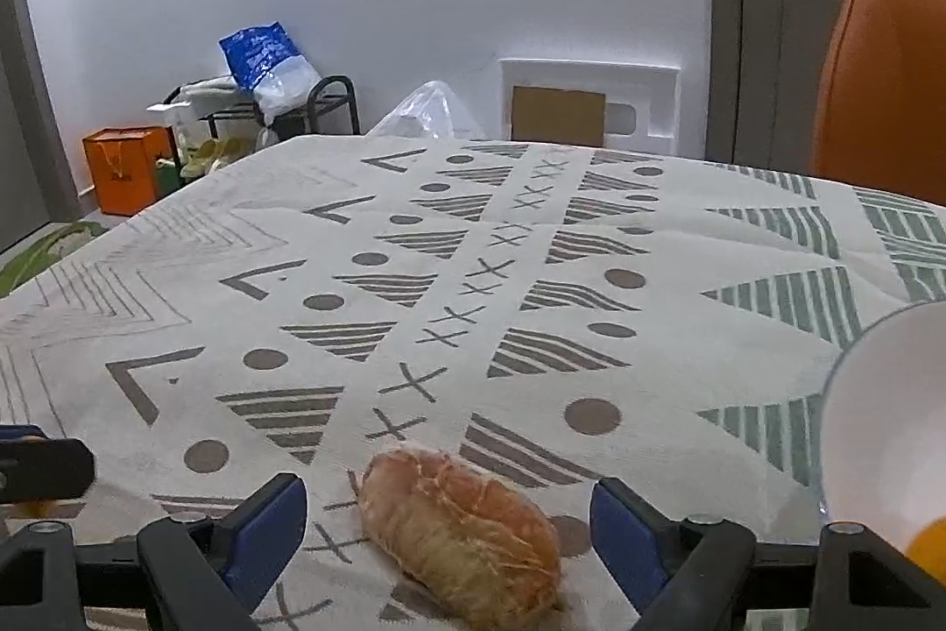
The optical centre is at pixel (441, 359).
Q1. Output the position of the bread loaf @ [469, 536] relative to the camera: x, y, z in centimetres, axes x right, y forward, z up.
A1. (0.6, 16.8, -5.5)

